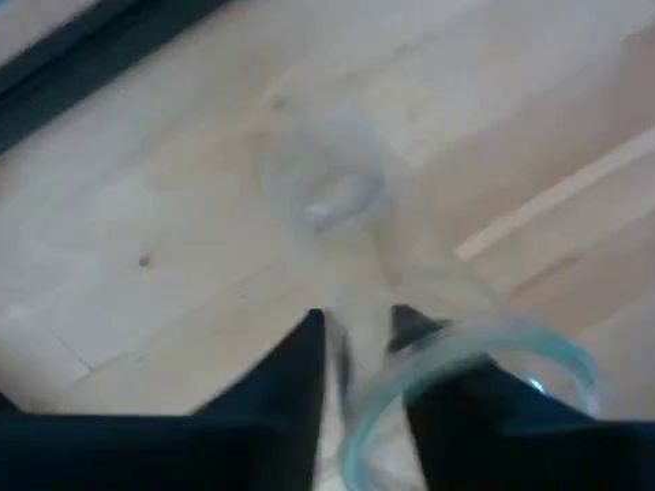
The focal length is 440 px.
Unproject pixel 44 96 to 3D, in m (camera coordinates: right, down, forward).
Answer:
(-0.102, -0.054, 0.156)

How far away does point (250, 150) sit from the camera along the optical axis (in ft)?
0.577

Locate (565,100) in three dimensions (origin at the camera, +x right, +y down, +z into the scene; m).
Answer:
(0.107, -0.066, 0.201)

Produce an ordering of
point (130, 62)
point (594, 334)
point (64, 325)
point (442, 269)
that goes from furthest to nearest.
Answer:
point (594, 334), point (442, 269), point (64, 325), point (130, 62)

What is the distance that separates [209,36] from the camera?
0.162m

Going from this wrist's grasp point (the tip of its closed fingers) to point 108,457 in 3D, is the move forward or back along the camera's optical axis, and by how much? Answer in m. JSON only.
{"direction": "back", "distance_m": 0.074}

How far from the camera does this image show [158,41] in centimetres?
15.8

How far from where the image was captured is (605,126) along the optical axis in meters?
0.210

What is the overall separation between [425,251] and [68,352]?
16.7 centimetres

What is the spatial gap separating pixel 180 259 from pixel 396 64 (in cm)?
12.0

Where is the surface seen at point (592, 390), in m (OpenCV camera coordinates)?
(0.164, 0.090, 0.272)

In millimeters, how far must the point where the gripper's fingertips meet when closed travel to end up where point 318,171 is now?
92

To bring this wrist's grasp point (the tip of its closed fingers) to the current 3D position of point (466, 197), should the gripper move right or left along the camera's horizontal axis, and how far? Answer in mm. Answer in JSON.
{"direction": "right", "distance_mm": 56}

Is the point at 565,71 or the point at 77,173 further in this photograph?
the point at 565,71

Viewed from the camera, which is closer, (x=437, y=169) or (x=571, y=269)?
(x=437, y=169)

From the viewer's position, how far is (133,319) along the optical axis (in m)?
0.191

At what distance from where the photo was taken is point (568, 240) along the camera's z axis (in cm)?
22.9

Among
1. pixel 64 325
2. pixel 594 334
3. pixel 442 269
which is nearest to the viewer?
pixel 64 325

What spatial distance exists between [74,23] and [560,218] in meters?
0.225

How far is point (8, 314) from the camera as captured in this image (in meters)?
0.180

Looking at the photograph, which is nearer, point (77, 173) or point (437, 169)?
point (77, 173)

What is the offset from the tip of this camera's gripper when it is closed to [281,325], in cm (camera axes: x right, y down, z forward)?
(-2.9, 1.8, 9.9)

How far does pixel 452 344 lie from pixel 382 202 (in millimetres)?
117

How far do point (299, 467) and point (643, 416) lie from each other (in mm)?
319

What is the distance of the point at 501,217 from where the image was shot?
0.214 m

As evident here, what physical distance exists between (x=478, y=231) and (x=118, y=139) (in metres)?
0.163

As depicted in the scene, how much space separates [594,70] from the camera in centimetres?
19.9
